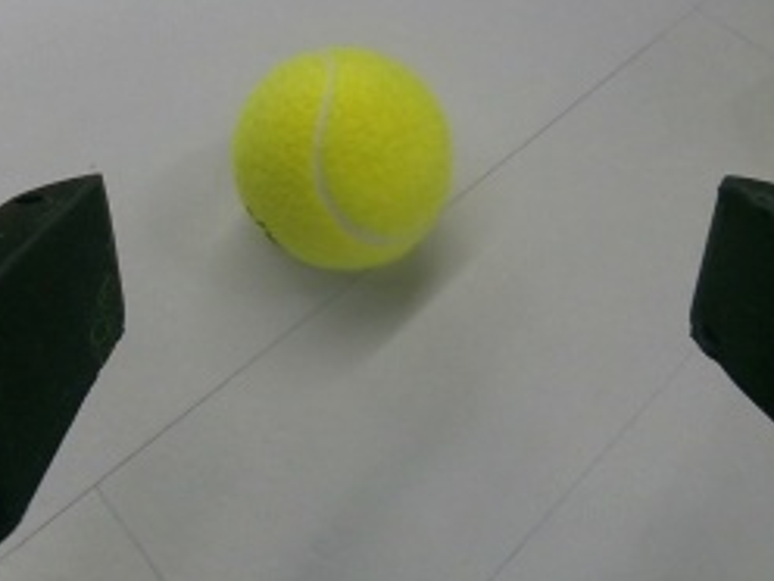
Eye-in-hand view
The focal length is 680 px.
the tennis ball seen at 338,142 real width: 6 centimeters
